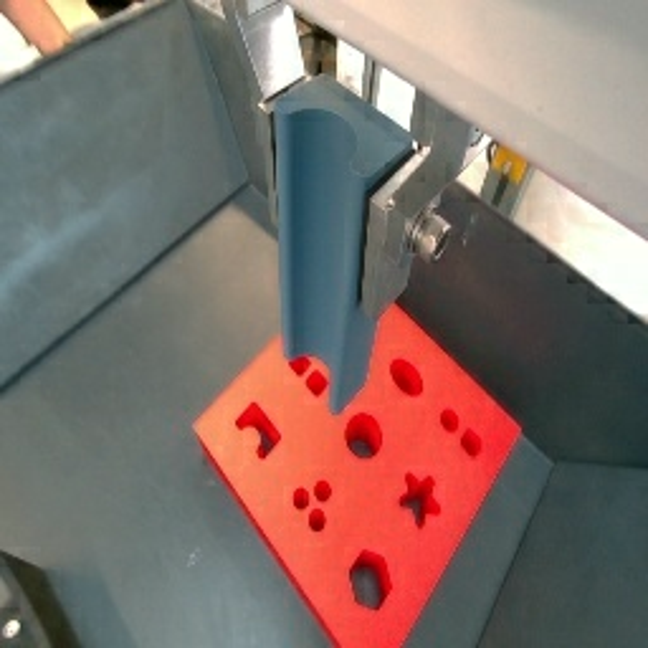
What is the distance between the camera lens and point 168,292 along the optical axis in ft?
1.68

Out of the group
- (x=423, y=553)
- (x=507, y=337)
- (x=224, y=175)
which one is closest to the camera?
(x=423, y=553)

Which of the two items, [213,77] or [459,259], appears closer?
[459,259]

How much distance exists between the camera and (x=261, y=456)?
15.43 inches

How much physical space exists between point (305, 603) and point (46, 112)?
1.649 ft

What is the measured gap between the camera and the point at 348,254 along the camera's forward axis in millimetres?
124

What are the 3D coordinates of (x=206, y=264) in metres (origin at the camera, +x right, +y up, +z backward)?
(-0.149, 0.060, -0.533)

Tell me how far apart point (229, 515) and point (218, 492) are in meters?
0.02

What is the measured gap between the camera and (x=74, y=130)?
479mm

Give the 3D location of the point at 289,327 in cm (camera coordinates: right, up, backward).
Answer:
(-1.2, -0.1, -17.3)

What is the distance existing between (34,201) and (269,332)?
0.30m

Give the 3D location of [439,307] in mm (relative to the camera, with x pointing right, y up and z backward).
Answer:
(144, 14, -462)

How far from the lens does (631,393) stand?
349 millimetres

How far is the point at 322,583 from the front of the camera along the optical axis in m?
0.33

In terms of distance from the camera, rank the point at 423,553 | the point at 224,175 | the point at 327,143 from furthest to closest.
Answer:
1. the point at 224,175
2. the point at 423,553
3. the point at 327,143

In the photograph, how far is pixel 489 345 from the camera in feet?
1.42

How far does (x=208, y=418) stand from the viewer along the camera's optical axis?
385 mm

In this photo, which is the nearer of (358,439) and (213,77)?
(358,439)

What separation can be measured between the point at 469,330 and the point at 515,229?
0.10 metres

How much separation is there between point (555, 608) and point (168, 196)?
21.70 inches

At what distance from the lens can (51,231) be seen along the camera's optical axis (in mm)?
466

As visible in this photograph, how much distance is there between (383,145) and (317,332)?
0.247ft

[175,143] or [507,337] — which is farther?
[175,143]
